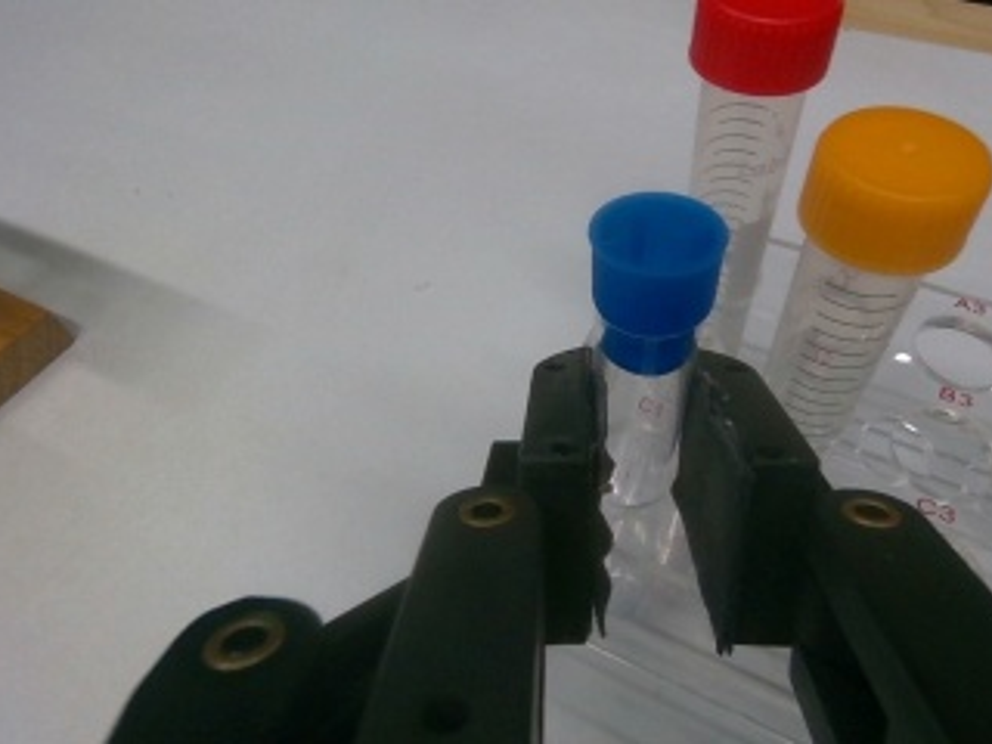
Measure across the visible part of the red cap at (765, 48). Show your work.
Real size ≈ 2.0 cm
Endpoints: (692, 48), (832, 48)
Size in pixels = 832 - 692 = 140 px
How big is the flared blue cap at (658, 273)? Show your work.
Real size ≈ 2.0 cm
Endpoints: (658, 193), (658, 373)
Size in pixels = 373 - 193 = 180 px
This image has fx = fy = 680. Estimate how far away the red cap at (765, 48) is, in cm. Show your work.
Depth = focal length × real size / size in pixels = 680 × 2.0 / 140 = 9.7 cm
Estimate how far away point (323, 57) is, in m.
0.334
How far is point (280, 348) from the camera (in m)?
0.222
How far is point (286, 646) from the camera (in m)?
0.056
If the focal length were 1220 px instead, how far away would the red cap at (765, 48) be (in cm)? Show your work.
Depth = focal length × real size / size in pixels = 1220 × 2.0 / 140 = 17.4 cm
